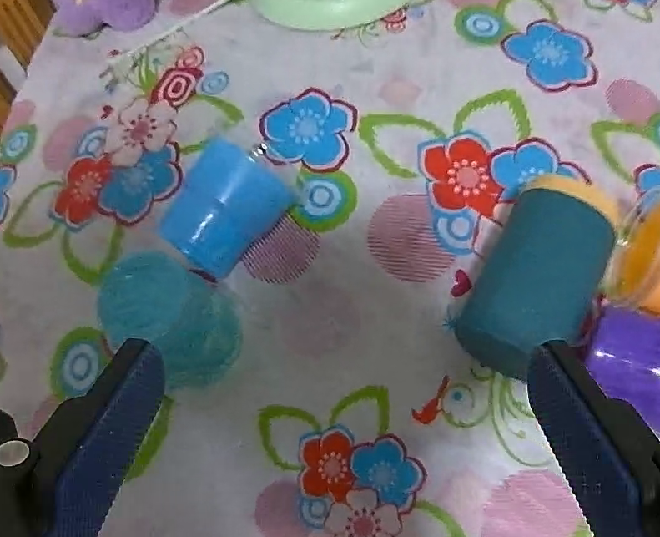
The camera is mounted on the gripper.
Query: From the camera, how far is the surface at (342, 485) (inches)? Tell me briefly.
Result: That's 10.6 in.
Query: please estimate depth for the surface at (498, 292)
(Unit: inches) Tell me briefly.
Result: The camera is 10.0 in from the surface at (498, 292).
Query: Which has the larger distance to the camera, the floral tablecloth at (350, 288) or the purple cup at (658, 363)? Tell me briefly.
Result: The floral tablecloth is further.
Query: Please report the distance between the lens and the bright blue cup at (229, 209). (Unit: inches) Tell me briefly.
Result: Approximately 11.6 in.
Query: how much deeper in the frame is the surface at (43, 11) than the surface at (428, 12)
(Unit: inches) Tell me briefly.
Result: My estimate is 3.3 in.
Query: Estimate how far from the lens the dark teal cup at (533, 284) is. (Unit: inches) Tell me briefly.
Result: The depth is 9.8 in.
